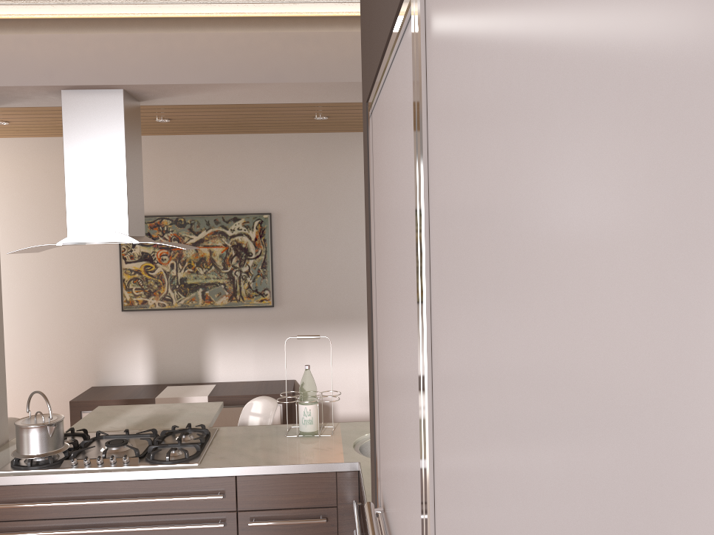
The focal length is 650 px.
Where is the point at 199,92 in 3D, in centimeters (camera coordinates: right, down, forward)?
(-66, -74, 275)

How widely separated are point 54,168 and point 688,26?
5.92 m

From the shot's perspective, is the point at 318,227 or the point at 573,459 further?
the point at 318,227

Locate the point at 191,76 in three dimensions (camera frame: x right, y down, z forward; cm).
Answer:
(-66, -76, 260)

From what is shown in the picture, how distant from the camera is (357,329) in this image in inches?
222

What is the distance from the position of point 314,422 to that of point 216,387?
8.48 ft

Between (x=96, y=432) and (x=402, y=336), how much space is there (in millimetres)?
2589

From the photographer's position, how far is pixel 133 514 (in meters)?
2.58

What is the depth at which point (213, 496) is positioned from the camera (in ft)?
8.41

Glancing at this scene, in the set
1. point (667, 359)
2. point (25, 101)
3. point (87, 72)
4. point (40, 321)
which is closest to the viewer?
point (667, 359)

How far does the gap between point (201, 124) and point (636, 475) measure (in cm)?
510

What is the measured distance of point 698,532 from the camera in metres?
0.17

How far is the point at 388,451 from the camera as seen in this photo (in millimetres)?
1030

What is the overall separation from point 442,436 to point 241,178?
5160 millimetres

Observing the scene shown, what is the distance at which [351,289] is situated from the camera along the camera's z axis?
5618mm

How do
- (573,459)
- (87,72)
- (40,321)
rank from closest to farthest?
(573,459), (87,72), (40,321)

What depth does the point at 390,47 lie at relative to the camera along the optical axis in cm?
80

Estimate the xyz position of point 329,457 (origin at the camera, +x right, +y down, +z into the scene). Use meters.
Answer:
(-0.11, 0.78, 2.69)

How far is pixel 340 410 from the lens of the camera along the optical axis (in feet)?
18.6

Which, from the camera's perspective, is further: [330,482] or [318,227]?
[318,227]

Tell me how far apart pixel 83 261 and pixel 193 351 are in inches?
47.0

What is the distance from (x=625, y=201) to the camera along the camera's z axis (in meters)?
0.21

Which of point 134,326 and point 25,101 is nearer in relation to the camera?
point 25,101
